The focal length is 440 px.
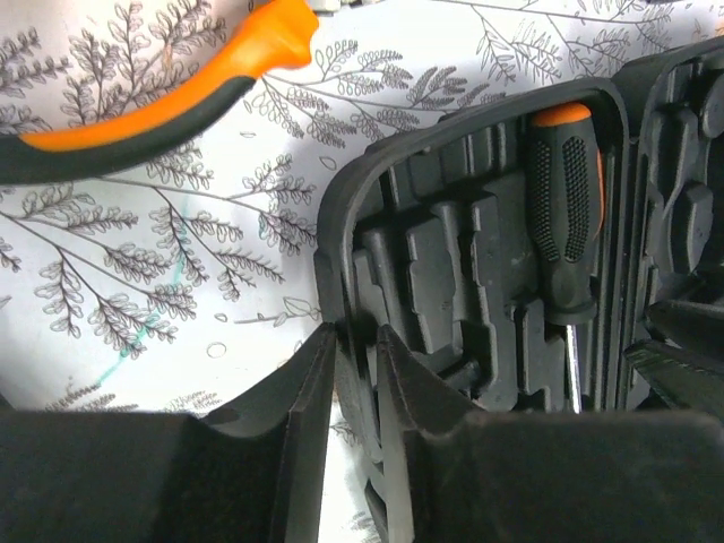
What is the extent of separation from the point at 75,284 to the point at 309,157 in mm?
80

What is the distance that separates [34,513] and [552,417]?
38mm

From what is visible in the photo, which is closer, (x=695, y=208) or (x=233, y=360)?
(x=233, y=360)

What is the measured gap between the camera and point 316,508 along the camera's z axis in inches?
3.71

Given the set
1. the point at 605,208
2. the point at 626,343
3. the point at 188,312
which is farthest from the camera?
the point at 626,343

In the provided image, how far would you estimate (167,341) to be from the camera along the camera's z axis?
14.0cm

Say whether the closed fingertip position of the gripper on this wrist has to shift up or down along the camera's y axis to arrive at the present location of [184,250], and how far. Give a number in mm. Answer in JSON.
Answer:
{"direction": "up", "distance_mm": 27}

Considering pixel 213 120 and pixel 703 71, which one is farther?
pixel 703 71

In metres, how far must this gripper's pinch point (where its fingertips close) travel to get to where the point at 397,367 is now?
0.048

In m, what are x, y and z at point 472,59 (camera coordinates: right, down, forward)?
(0.042, -0.085, 0.170)

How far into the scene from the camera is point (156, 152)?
0.362ft

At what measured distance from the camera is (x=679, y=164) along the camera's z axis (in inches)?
9.26

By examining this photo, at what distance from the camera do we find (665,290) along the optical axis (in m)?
0.280

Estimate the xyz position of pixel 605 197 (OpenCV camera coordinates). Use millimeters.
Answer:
(106, -35, 191)

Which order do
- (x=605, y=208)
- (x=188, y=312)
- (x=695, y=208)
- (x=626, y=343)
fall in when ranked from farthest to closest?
(x=695, y=208) > (x=626, y=343) > (x=605, y=208) > (x=188, y=312)

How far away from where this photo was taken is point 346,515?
0.207 metres

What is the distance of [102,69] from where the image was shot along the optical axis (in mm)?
112

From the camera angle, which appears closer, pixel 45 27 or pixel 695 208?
pixel 45 27

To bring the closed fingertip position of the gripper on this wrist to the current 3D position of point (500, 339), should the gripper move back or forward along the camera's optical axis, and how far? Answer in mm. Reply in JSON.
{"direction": "forward", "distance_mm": 41}

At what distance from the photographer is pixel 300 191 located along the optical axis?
0.490ft

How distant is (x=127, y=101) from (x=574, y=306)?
0.190 meters

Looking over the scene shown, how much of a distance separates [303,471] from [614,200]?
0.602 ft

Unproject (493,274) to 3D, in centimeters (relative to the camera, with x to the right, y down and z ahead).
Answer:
(5.2, -0.1, 17.6)

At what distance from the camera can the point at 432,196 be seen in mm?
161

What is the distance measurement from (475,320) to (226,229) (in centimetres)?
10.4

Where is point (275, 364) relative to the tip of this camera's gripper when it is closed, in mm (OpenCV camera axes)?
(-29, 14, 14)

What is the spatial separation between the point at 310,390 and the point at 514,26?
16.8cm
